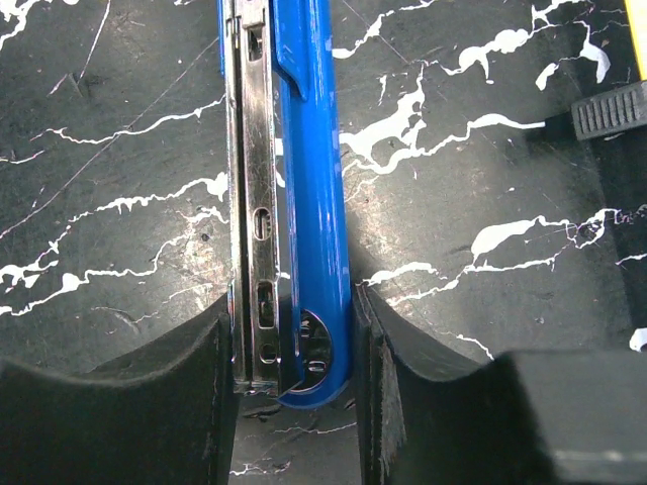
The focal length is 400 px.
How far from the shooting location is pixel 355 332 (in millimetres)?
115

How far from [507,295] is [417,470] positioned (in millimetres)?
110

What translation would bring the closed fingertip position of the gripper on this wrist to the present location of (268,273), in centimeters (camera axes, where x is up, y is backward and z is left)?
(0.9, 3.4, 0.8)

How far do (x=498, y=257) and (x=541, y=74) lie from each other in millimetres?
72

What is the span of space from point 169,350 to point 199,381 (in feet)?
0.04

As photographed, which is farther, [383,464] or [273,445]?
[273,445]

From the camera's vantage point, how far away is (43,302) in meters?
0.15

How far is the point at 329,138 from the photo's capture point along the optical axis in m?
0.13

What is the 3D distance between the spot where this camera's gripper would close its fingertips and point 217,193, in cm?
4.9

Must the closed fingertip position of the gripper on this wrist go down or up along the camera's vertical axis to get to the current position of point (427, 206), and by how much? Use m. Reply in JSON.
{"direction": "up", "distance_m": 0.032}

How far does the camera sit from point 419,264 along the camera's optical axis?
15.3 centimetres

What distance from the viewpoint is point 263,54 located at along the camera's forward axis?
0.12 metres

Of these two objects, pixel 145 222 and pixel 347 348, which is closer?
pixel 347 348

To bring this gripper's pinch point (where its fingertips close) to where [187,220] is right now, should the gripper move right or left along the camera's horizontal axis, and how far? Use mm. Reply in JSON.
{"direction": "left", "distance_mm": 45}

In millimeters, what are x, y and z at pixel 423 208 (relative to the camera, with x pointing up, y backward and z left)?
(14, -153, -38)

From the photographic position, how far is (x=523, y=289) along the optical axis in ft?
0.51

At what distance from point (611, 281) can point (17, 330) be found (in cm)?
23.3

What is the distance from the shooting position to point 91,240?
0.502 ft

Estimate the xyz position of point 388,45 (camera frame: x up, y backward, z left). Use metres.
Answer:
(0.077, -0.151, -0.025)

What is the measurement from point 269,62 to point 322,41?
0.091 ft

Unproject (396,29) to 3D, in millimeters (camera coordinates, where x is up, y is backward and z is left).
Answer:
(83, -151, -28)

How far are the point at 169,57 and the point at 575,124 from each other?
0.478 ft

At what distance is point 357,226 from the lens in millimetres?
153

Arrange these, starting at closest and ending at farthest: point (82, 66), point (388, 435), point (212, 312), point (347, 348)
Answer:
point (388, 435), point (212, 312), point (347, 348), point (82, 66)

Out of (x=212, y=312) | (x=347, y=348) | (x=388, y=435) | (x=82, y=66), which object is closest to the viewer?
(x=388, y=435)

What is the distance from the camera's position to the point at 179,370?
0.223ft

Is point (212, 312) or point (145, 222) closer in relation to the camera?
point (212, 312)
